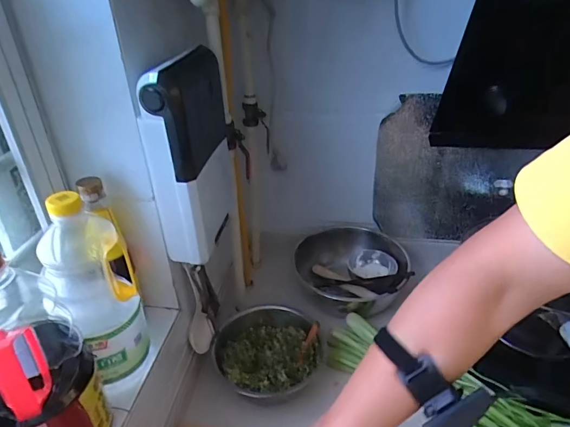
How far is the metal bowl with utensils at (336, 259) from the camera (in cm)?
99.3
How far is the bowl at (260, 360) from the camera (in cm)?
78.4
